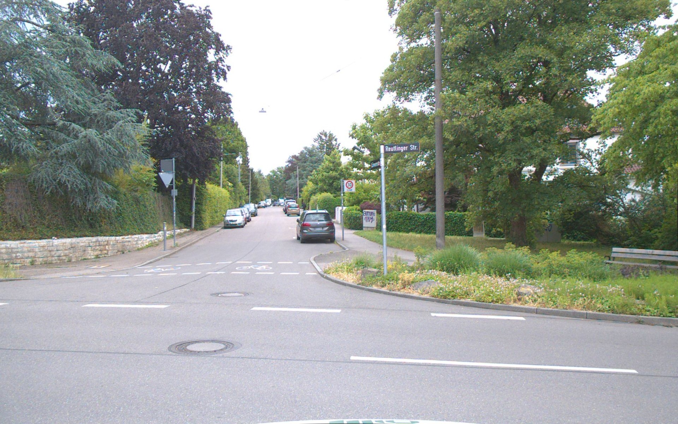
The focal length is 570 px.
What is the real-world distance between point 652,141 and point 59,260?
20.1m

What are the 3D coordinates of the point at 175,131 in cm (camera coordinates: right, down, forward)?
(-1083, -469, 3651)

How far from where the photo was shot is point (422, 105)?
25335 millimetres

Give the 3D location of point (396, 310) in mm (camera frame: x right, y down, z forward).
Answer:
(887, 1649, 9666)

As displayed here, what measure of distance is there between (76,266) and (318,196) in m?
53.5

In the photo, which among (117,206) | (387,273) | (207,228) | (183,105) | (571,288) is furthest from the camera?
(207,228)

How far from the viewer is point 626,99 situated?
13.2 m

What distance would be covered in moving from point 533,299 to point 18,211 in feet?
61.7

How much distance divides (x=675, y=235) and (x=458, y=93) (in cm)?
1012

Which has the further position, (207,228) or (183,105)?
(207,228)

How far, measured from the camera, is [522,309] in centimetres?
989

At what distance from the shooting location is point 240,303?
1033 centimetres

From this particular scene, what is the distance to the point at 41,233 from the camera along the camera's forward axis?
2127 cm

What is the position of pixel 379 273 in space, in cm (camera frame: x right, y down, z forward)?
(79, 141, 1305)

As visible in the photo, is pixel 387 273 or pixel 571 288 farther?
pixel 387 273

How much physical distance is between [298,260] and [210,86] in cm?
2220

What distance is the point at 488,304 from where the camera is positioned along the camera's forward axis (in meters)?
10.2

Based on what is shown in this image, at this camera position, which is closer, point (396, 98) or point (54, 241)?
point (54, 241)

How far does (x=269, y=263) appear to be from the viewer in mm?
18806

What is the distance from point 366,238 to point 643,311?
70.4ft

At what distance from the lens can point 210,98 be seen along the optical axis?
3911 centimetres

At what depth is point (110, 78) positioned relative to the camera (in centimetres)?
3875

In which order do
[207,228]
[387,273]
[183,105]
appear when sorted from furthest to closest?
[207,228] > [183,105] > [387,273]
